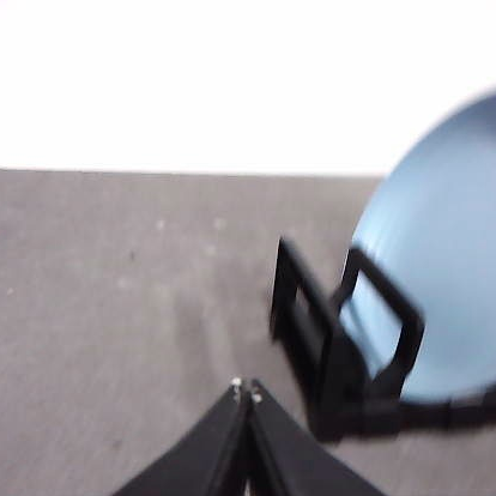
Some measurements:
> Distance from the jaw tips to the blue plate at (495, 239) along the approach axis? Measure in centimetres.
21.7 centimetres
> Is the blue plate at (495, 239) left or right of the gripper, and by how much? Measure in centimetres.
Right 15.6 centimetres
